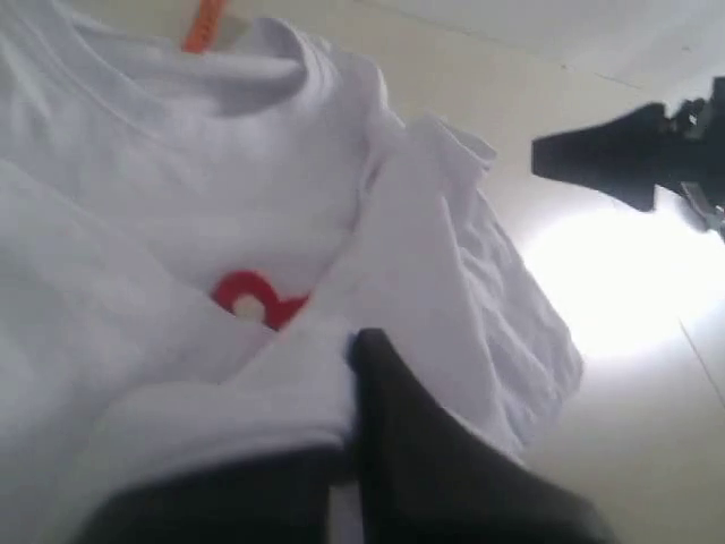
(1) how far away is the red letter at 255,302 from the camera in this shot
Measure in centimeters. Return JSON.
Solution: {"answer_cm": 28.0}
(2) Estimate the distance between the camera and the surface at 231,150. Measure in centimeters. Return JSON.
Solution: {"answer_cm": 29.4}
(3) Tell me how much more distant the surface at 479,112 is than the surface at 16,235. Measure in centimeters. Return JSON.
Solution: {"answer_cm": 33.1}
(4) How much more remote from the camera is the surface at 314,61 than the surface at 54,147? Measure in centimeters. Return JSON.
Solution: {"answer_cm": 9.8}
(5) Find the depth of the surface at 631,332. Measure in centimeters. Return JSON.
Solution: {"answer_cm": 57.2}
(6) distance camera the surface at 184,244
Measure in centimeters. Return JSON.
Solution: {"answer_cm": 27.1}
